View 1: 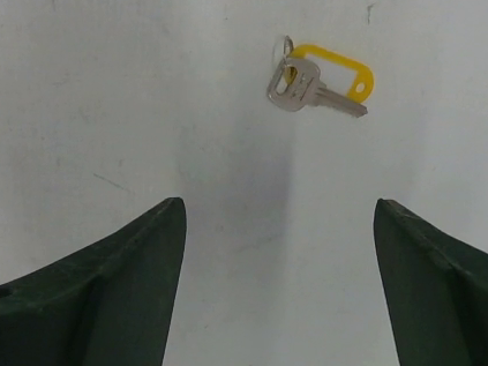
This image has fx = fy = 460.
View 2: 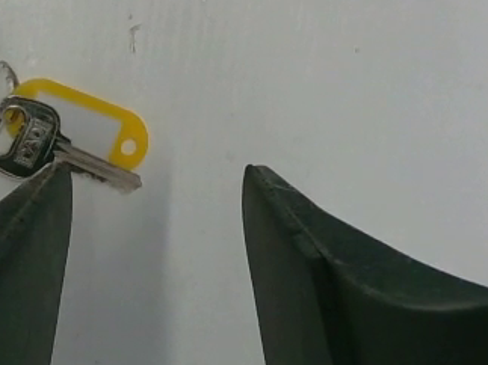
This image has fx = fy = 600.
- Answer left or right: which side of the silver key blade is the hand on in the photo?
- Right.
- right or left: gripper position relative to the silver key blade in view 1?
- Left.
